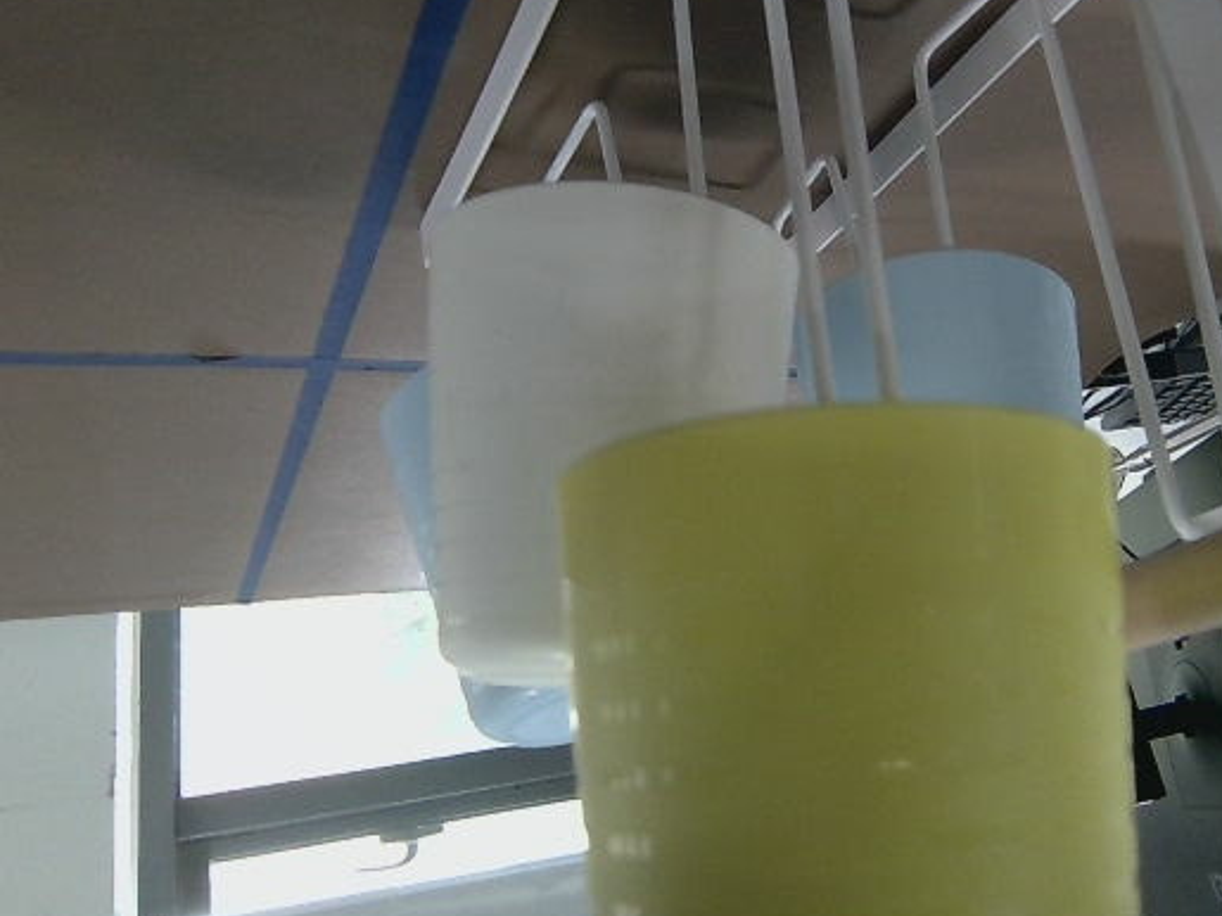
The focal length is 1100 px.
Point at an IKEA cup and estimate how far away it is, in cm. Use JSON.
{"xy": [850, 701], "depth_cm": 10.4}
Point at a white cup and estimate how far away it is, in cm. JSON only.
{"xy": [603, 312], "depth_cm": 18.5}
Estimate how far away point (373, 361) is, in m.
0.431
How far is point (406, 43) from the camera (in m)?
0.269
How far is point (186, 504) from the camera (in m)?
0.544
